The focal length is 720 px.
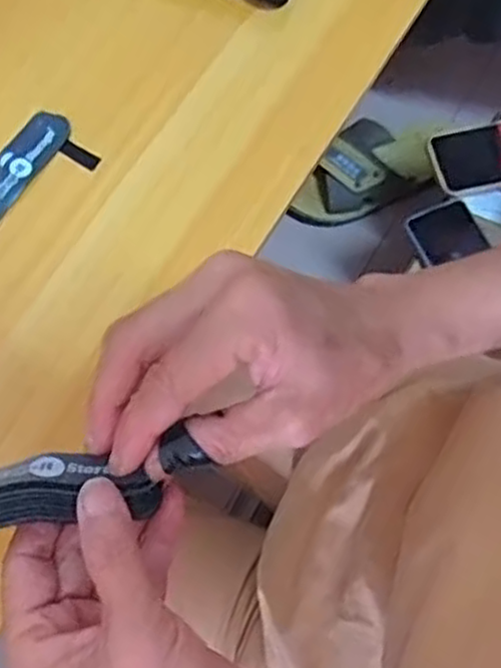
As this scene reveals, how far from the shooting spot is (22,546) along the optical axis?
26.0 cm

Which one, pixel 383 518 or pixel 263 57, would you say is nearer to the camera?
pixel 383 518

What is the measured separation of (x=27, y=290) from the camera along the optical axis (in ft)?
1.40

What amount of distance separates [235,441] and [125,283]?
0.726ft

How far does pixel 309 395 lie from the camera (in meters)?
0.25

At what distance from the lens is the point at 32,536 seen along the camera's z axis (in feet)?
0.86

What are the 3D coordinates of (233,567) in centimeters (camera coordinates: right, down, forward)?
(-1.2, 15.9, 49.1)

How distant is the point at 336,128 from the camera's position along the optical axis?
0.49 meters

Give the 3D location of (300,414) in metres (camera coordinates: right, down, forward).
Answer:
(0.017, 0.028, 0.253)

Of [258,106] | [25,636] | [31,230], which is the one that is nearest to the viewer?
[25,636]

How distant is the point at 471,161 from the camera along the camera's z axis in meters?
0.83

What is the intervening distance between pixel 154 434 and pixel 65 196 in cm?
23.9

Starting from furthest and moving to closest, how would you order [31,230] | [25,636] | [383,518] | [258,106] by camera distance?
[258,106], [31,230], [383,518], [25,636]

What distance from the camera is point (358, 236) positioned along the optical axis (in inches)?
39.83

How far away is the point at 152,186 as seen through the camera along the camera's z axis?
1.479ft

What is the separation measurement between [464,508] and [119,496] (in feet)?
0.45

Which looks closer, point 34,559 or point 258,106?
point 34,559

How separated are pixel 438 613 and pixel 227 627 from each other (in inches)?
9.41

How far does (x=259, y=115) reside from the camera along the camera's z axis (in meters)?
0.47

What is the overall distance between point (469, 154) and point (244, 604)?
579 millimetres

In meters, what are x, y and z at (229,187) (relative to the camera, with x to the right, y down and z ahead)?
(-0.014, -0.095, 0.466)

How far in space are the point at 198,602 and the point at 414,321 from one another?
0.951ft
